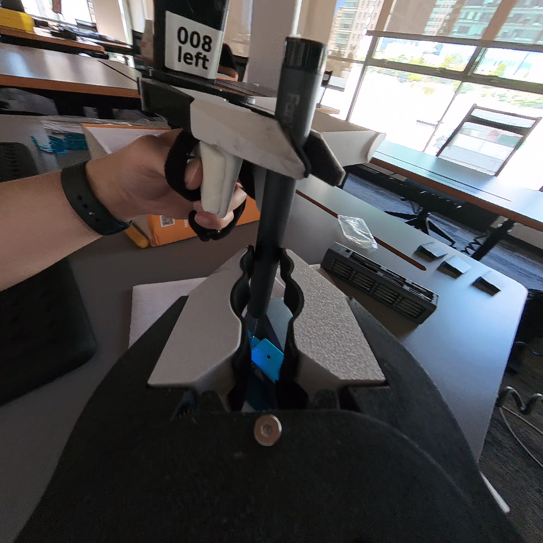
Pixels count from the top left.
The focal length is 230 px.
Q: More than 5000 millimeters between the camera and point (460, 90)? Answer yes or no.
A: No
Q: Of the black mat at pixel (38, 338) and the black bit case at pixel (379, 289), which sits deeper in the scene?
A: The black bit case, by depth.
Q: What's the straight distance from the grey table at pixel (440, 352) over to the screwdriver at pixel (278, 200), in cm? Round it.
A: I get 32 centimeters.
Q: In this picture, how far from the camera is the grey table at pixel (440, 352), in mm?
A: 301 millimeters, roughly.
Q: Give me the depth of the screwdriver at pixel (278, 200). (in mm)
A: Estimated at 114 millimeters.
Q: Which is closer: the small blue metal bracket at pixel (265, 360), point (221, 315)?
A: That's point (221, 315).
